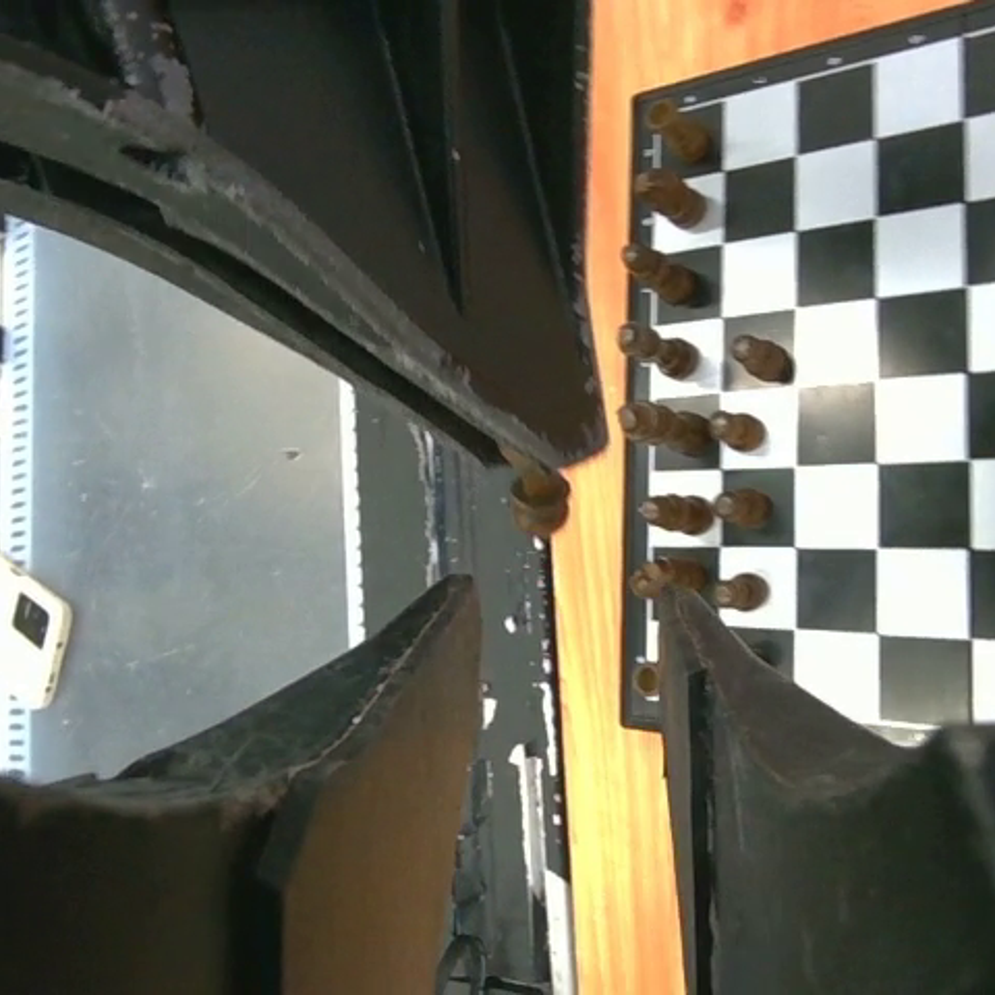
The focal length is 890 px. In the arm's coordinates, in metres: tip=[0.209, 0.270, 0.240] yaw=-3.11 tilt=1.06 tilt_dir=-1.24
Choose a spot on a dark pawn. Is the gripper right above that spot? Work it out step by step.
Dark pawn: pixel (662, 351)
Spot straight below the gripper: (858, 592)
Gap right in the image ≈ -0.068 m
Gap up in the image ≈ 0.095 m
Image right, in the arm's axes = (cos(yaw), sin(yaw)) = (cos(-3.11), sin(-3.11)) = (-1.000, -0.032)
Image up, in the arm's axes = (-sin(yaw), cos(yaw)) = (0.032, -1.000)
Move = gap right · image right + gap up · image up = -0.068 · (-1.000, -0.032) + 0.095 · (0.032, -1.000) = (0.071, -0.093) m
Goal = tip + move = (0.209, 0.270) + (0.071, -0.093) = (0.280, 0.177) m
Distance to move = √(0.071² + (-0.093)²) = 0.117 m
Lined up (within 0.02 m)? 0.117 ≥ 0.02, so no
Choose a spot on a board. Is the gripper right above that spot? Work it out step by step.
Board: pixel (954, 239)
Spot straight below the gripper: (858, 592)
Gap right in the image ≈ 0.040 m
Gap up in the image ≈ 0.128 m
Image right, in the arm's axes = (cos(yaw), sin(yaw)) = (cos(-3.11), sin(-3.11)) = (-1.000, -0.032)
Image up, in the arm's axes = (-sin(yaw), cos(yaw)) = (0.032, -1.000)
Move = gap right · image right + gap up · image up = 0.040 · (-1.000, -0.032) + 0.128 · (0.032, -1.000) = (-0.036, -0.129) m
Goal = tip + move = (0.209, 0.270) + (-0.036, -0.129) = (0.173, 0.141) m
Distance to move = √((-0.036)² + (-0.129)²) = 0.134 m
Lined up (within 0.02 m)? 0.134 ≥ 0.02, so no
